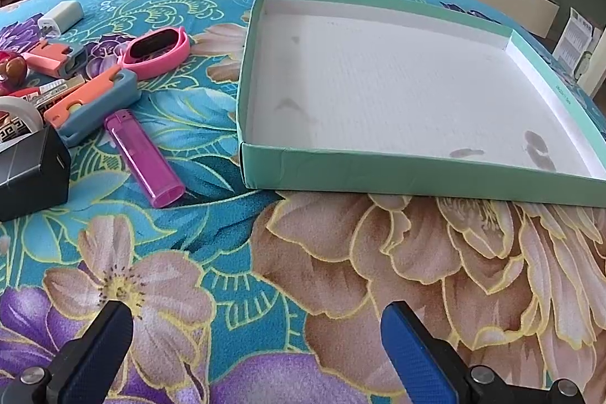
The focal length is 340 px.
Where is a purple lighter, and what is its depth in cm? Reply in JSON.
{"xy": [143, 157], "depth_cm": 17.8}
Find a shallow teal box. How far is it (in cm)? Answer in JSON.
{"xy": [269, 167], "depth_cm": 15.8}
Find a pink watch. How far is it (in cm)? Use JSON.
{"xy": [165, 42], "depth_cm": 25.9}
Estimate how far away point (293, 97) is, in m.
0.216
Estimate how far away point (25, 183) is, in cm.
15.2
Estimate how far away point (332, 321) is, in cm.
13.5
